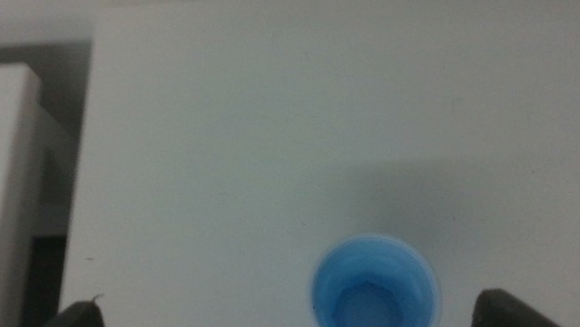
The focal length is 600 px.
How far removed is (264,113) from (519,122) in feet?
0.612

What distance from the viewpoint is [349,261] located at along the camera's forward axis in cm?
36.1

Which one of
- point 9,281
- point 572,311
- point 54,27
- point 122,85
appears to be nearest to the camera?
point 572,311

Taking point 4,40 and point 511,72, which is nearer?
point 511,72

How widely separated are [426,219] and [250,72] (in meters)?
0.178

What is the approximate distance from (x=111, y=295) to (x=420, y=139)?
0.248m

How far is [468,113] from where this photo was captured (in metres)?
0.445

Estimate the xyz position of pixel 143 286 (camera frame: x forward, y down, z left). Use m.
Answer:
(0.416, 0.087, 0.103)

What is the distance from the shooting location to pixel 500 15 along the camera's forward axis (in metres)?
0.475

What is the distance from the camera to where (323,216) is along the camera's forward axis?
1.390 feet

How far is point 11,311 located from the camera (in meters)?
0.445

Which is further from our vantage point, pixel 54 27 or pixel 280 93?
pixel 54 27

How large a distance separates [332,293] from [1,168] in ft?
0.900

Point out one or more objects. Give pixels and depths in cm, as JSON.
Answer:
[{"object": "cup", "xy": [374, 297], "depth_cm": 39.3}]

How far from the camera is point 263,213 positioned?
0.429m

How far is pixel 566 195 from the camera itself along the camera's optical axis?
16.36 inches

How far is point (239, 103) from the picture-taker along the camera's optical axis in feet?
1.529

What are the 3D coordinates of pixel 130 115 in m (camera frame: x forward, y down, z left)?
(0.471, -0.038, 0.126)
